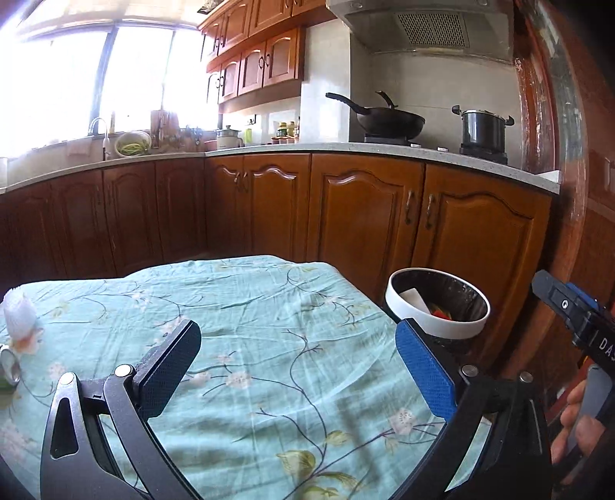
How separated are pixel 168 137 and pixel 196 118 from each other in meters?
0.533

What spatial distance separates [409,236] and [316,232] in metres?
0.401

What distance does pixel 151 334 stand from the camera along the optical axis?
27.3 cm

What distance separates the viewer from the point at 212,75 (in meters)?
1.671

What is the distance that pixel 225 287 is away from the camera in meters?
0.418

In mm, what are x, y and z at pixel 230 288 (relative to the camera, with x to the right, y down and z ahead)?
(-118, 64, 416)

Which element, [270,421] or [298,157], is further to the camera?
[298,157]

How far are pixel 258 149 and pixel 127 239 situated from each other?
3.215 ft

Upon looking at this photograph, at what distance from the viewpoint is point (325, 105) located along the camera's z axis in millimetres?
1130

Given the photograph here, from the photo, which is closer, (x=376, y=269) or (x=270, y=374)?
(x=270, y=374)

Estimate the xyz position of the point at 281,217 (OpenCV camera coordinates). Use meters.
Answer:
(-0.066, -0.168, 1.120)

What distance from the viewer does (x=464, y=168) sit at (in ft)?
1.816

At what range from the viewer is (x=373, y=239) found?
2.747 ft

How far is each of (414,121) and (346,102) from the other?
304 millimetres

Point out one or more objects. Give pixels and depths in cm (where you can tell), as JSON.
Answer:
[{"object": "wok", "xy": [388, 121], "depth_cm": 82.8}, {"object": "bin", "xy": [434, 327], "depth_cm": 28.6}, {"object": "floral tablecloth", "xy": [269, 308], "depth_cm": 36.4}, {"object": "metal can", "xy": [10, 369]}]

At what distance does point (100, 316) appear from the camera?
27.9 cm

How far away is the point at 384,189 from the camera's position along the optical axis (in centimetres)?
75.8

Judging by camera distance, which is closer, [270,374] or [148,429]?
[148,429]
